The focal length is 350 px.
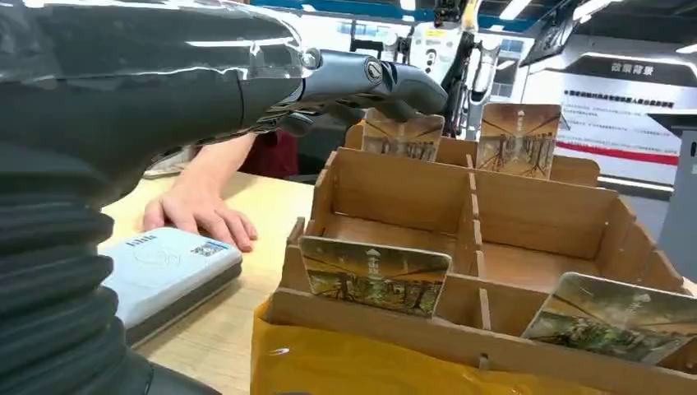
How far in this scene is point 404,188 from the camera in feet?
0.869

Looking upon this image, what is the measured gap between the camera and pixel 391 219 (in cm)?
27.6

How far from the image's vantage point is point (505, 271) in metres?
0.237

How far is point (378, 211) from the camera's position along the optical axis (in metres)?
0.276

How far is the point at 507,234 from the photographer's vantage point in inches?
10.17

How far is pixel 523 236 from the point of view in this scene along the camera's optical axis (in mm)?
256

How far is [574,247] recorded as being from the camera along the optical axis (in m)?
0.251

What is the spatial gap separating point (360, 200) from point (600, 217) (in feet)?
0.556

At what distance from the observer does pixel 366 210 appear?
27.8 centimetres

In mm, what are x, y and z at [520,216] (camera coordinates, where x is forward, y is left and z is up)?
(252, -119, -13)

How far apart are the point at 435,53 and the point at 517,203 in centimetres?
198.5

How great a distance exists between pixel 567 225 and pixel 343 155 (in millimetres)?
168

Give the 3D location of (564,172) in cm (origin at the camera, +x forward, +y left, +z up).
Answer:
(26.6, -16.0, 2.1)

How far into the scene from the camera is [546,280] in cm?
23.1

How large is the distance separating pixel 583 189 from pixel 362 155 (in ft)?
0.506

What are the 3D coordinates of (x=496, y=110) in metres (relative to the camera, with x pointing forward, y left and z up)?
(0.257, -0.104, 0.065)

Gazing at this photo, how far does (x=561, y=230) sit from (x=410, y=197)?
10.9 cm

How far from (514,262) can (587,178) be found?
91 millimetres
